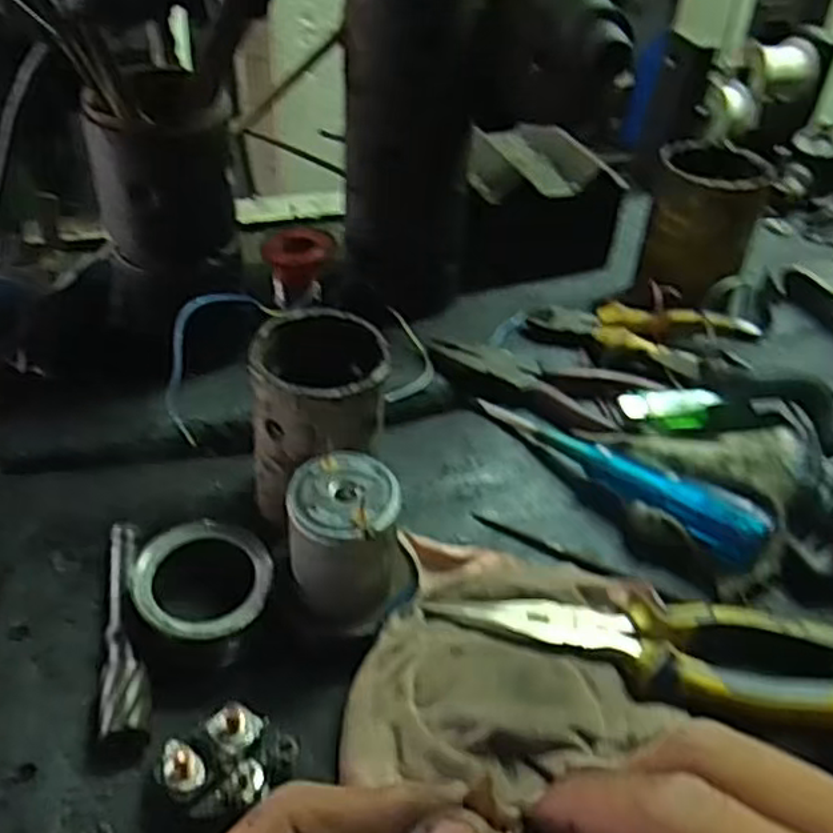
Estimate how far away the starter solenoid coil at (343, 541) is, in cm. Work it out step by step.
Endpoints: (343, 451), (343, 630)
True size ≈ 8.4 cm
Size in pixels = 630 − 451 = 179 px
Focal length ≈ 810 px
Depth = focal length × true size / size in pixels = 810 × 8.4 / 179 = 38.0 cm
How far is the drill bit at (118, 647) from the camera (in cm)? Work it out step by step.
Endpoints: (134, 527), (121, 744)
True size ≈ 10.2 cm
Size in pixels = √((134 − 121)² + (744 − 527)²) = 217 px
Depth = focal length × true size / size in pixels = 810 × 10.2 / 217 = 38.1 cm
